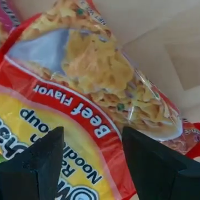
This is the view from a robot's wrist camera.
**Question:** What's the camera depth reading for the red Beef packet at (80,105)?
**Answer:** roughly 0.107 metres

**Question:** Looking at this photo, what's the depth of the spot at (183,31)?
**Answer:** roughly 0.120 metres

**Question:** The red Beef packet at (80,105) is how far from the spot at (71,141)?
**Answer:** roughly 0.023 metres

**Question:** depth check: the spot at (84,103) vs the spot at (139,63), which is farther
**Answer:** the spot at (139,63)

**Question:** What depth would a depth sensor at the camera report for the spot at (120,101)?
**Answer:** roughly 0.107 metres

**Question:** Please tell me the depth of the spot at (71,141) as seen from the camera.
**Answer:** roughly 0.109 metres

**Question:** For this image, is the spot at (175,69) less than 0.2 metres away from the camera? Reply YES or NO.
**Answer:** YES

